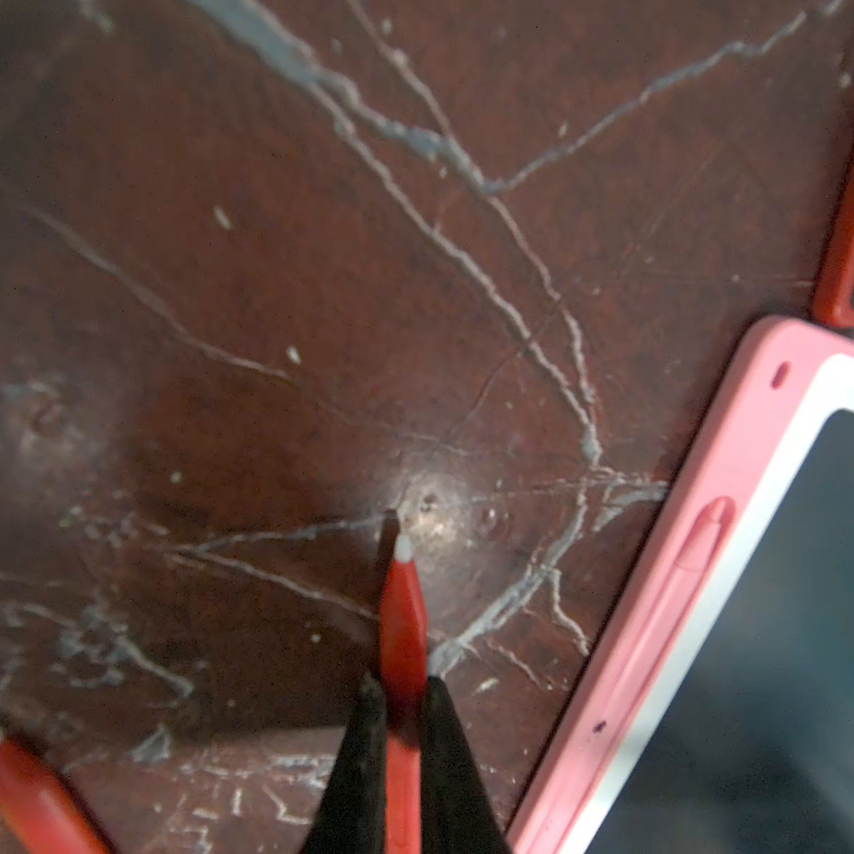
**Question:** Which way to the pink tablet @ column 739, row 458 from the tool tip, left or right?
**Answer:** Right.

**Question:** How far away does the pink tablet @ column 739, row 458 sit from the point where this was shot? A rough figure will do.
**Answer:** About 4 inches.

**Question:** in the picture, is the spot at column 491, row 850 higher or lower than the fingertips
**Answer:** In the picture, the spot at column 491, row 850 appears lower than the fingertips.

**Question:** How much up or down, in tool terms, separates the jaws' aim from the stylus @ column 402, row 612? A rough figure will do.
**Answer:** Up by 1 inch.

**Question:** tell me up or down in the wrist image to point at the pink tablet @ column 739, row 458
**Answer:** Up.

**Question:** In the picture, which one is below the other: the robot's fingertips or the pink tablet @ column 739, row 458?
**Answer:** In the picture, the robot's fingertips are below the pink tablet @ column 739, row 458.

